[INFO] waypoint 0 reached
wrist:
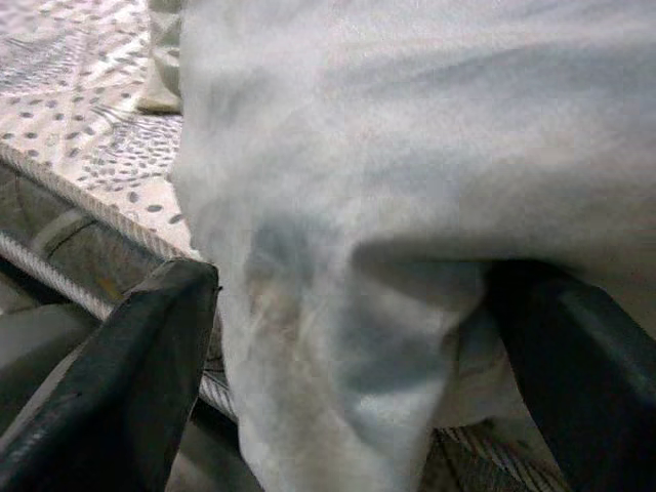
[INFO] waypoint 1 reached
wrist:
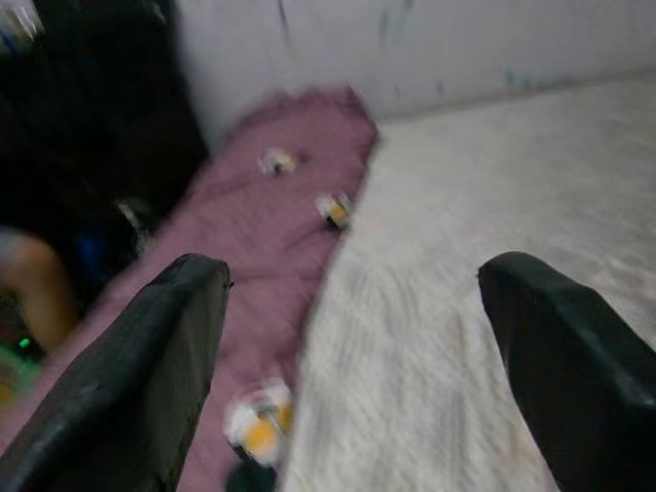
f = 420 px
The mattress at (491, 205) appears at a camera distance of 0.740 m.
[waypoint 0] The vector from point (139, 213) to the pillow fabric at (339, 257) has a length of 0.199 m.
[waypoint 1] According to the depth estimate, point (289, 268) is 0.710 m from the camera.
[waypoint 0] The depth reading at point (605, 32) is 0.065 m.
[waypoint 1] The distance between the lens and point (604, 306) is 0.072 m.
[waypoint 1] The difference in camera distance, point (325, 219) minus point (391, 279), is 0.148 m.
